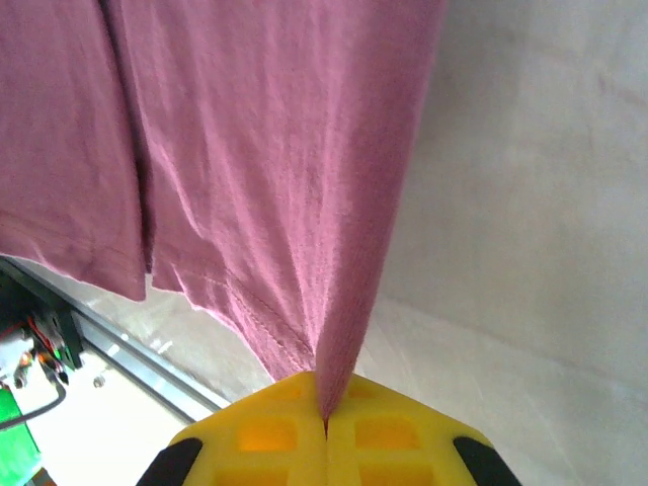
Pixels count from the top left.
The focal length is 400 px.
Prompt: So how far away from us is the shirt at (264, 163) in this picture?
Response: 0.115 metres

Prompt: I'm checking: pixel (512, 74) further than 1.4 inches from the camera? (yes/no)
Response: yes

